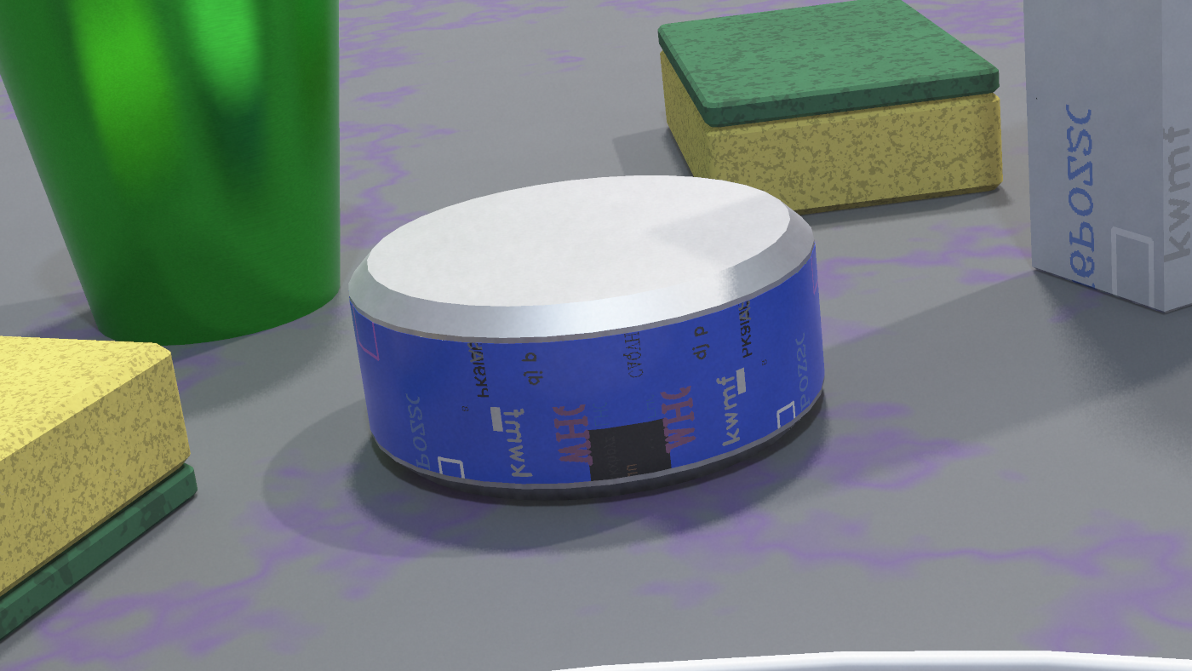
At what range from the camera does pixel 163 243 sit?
40.7 centimetres

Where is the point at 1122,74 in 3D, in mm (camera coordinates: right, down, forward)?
(101, -50, 363)

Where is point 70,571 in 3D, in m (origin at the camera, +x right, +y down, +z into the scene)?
(-0.085, 0.038, 0.306)

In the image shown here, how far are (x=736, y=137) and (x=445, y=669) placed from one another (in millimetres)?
212

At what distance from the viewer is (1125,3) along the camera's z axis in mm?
358

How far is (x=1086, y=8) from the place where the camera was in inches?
14.47

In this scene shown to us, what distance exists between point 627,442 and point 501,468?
0.02m

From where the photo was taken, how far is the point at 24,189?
1.887ft

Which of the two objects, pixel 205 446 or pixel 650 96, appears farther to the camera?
pixel 650 96

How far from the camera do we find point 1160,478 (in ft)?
0.99

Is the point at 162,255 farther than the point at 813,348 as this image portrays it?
Yes

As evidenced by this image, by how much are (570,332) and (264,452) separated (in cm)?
7.9

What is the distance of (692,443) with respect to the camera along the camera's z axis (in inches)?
12.36

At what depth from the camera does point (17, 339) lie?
34.0 centimetres

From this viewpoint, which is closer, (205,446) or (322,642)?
(322,642)

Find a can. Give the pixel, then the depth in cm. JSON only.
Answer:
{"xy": [589, 335], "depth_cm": 30.4}

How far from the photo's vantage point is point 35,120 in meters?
0.40

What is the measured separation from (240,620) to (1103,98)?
195 millimetres
